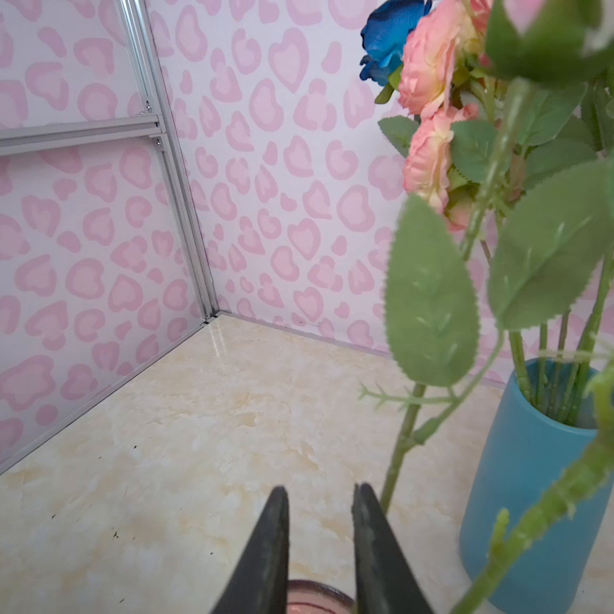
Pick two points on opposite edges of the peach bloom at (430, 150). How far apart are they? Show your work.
Actual size ≈ 2.7 cm
Endpoints: (410, 143), (451, 157)
Size in pixels = √((451 - 410)² + (157 - 143)²) = 43 px
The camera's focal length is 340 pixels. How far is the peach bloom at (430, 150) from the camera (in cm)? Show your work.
Distance from the camera = focal length × actual size / size in pixels = 340 × 2.7 / 43 = 21.3 cm
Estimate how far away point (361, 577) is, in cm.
8.1
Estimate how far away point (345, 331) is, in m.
0.700
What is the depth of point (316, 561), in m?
0.361
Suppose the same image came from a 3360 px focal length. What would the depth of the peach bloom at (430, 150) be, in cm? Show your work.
Distance from the camera = focal length × actual size / size in pixels = 3360 × 2.7 / 43 = 211.0 cm
